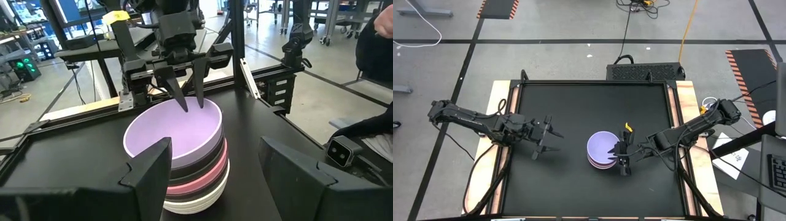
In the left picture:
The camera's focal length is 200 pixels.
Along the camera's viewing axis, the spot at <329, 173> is 65 millimeters out.
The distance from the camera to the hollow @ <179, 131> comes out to 358 millimeters.
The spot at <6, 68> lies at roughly 4011 millimeters from the camera.
